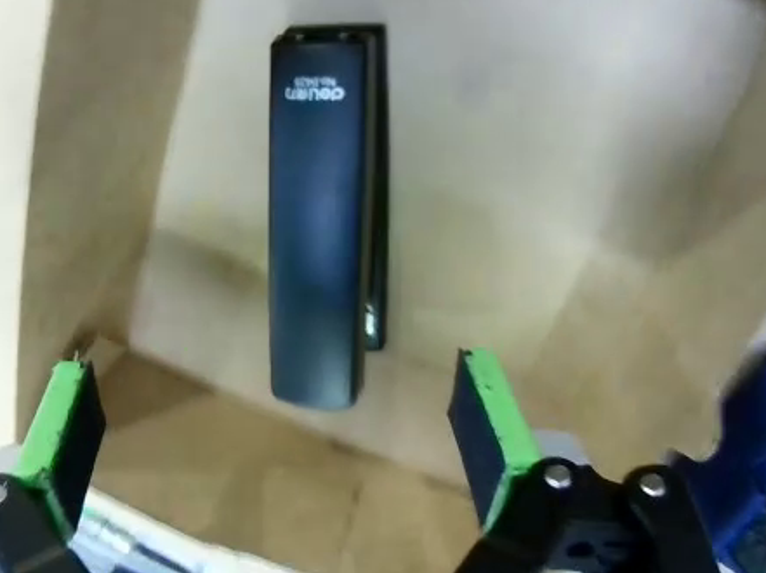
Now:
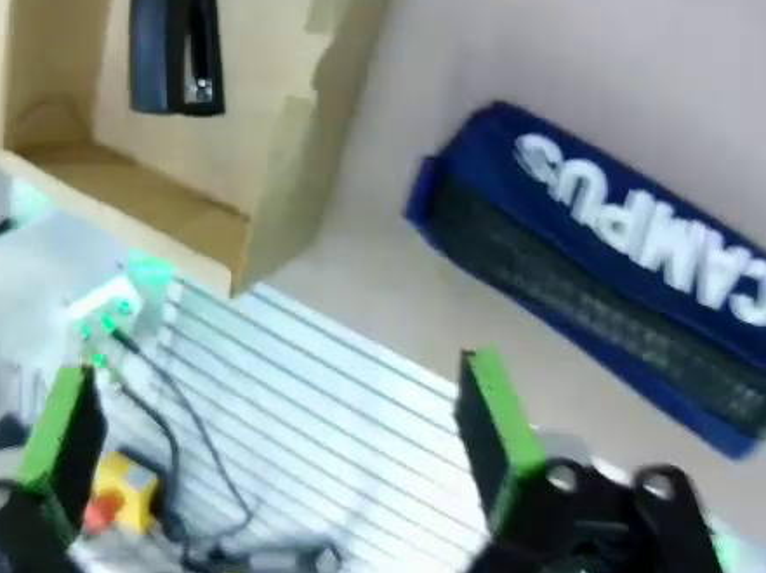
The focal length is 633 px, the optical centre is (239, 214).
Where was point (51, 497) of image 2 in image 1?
on the gripper
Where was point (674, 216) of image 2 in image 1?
out of view
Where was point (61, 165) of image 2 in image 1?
[124, 444]
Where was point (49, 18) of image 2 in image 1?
[83, 220]
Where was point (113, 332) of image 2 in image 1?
hidden
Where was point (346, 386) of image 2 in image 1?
hidden
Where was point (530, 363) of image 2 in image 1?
hidden
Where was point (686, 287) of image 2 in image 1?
out of view
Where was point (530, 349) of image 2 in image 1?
hidden
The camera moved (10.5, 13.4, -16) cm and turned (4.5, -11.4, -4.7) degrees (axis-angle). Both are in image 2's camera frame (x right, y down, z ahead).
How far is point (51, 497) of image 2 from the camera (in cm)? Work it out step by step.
Same point in image 1: it moves with the camera, so can't triangulate
Depth: about 10.1 cm
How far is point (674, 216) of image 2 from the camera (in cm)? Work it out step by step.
Same point in image 1: out of view, so can't triangulate
Depth: about 24.2 cm
